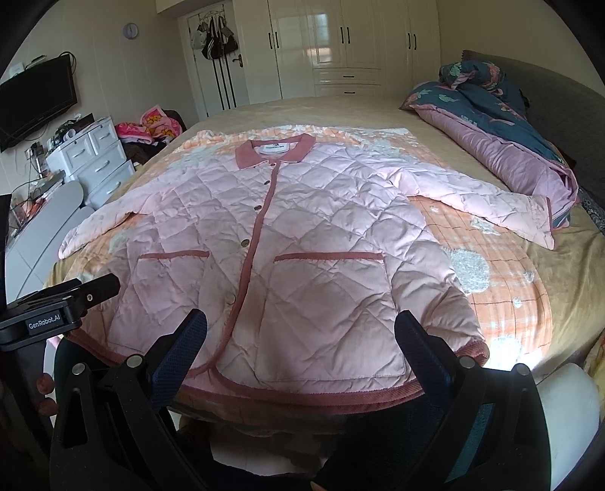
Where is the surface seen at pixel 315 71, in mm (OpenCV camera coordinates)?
(164, -2028, 2092)

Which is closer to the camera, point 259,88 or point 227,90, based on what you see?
point 259,88

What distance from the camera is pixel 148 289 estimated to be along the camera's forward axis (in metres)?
0.28

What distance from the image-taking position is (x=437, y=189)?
38.2 cm

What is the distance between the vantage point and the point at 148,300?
27.1 cm

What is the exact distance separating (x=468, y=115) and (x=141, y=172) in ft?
4.62

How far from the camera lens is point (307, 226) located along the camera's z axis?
357mm

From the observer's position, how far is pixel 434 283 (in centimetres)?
23.9

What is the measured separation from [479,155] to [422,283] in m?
0.67

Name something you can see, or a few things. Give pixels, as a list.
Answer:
- glossy wardrobe doors (324, 42)

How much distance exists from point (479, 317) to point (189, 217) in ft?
1.67

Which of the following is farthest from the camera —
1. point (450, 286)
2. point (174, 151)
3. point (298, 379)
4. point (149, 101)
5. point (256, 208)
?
point (149, 101)

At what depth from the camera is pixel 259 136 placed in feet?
2.60

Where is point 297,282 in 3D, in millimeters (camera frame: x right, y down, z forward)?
(-4, 40, 275)

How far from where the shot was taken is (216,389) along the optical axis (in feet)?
0.69

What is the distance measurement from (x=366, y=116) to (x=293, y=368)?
115.3 centimetres

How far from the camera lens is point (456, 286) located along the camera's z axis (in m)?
0.23

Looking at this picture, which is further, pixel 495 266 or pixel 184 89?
pixel 184 89
